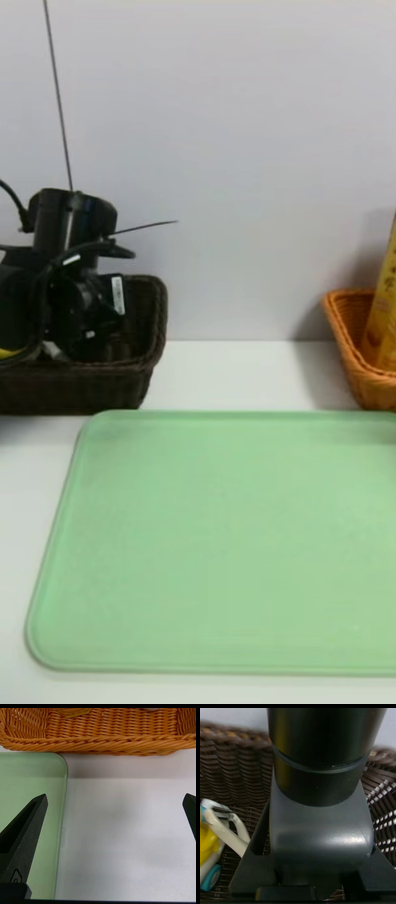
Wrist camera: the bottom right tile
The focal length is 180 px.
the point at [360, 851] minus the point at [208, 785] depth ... -13.3 cm
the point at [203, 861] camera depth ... 15.0 cm
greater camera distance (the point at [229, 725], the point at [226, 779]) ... the point at [226, 779]
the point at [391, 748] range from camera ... 15.1 cm
